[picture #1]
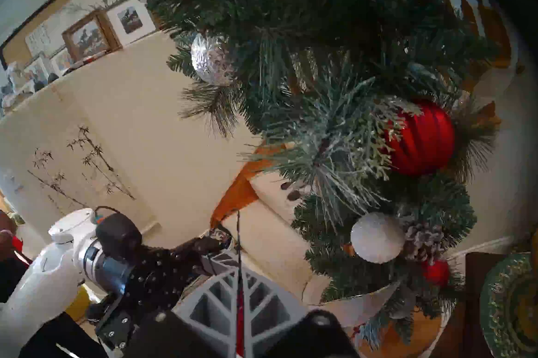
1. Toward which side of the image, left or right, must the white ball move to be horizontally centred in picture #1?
Left
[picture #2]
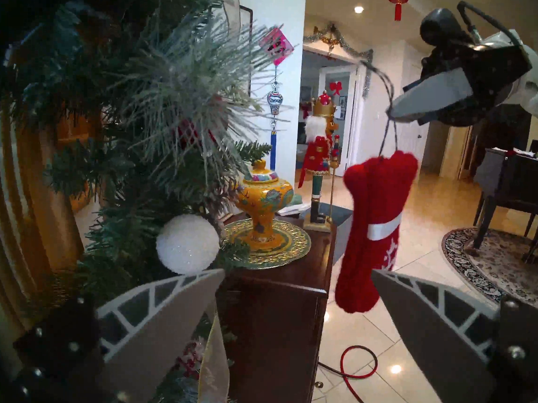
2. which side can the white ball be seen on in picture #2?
Left
